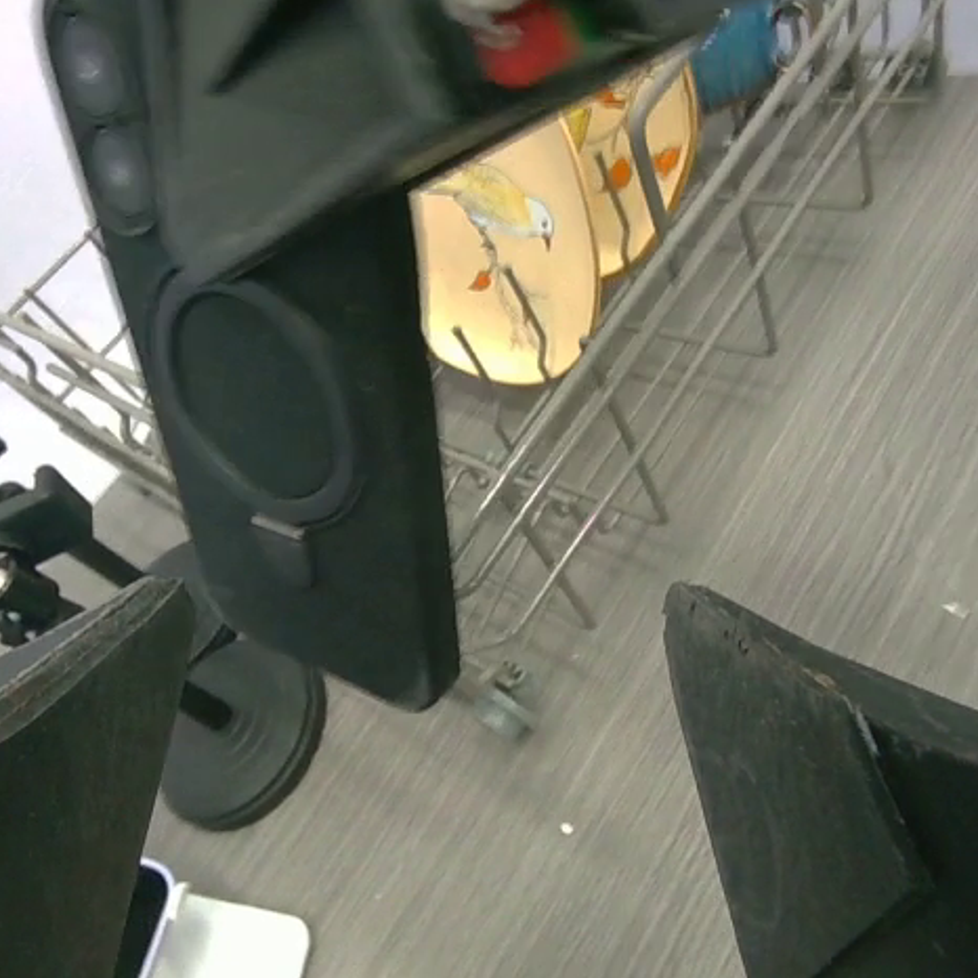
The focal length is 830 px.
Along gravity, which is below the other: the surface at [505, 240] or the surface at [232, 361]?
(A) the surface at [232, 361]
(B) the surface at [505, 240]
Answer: (B) the surface at [505, 240]
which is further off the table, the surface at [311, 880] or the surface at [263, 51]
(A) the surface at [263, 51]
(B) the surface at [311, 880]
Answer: (A) the surface at [263, 51]
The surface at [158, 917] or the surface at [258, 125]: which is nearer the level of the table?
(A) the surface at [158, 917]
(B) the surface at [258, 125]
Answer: (A) the surface at [158, 917]
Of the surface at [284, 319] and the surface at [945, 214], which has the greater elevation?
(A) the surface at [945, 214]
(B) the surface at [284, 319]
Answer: (B) the surface at [284, 319]
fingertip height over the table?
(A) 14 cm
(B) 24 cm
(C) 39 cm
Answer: (B) 24 cm
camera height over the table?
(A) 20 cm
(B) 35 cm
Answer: (B) 35 cm
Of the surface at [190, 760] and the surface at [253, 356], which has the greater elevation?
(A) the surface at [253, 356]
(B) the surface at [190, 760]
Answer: (A) the surface at [253, 356]
